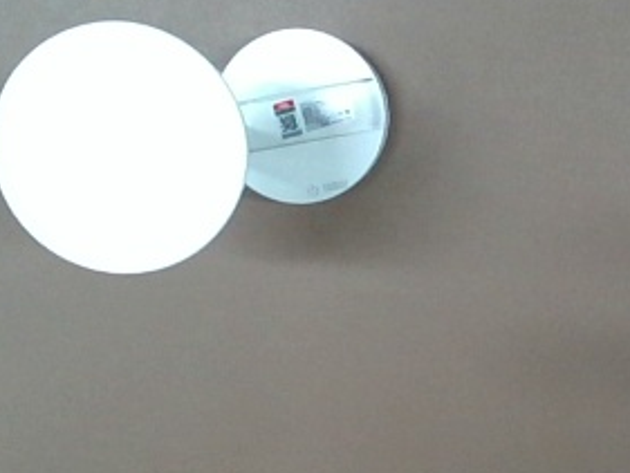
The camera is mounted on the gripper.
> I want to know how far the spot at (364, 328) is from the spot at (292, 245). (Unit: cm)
around 8.0 centimeters
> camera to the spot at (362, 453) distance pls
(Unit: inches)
around 25.7 inches
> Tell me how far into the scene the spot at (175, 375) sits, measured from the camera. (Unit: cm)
around 66.8 centimeters
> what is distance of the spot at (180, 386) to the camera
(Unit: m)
around 0.668 meters
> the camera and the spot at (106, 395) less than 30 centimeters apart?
no
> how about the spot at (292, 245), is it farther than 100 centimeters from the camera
no
